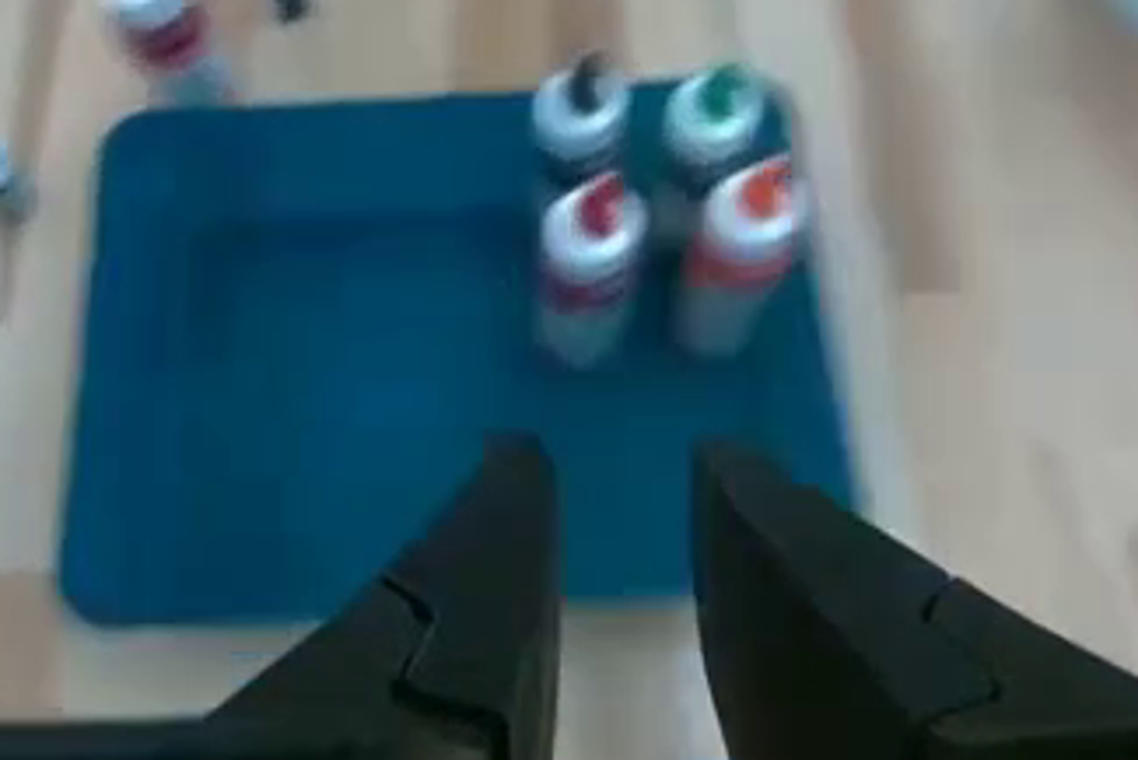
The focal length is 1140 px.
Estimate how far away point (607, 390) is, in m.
0.44
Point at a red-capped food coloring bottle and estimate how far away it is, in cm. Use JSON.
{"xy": [593, 222], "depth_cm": 35.6}
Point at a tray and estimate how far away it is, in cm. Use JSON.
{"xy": [313, 358], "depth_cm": 45.1}
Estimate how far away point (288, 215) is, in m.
0.47
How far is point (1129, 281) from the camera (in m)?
0.46
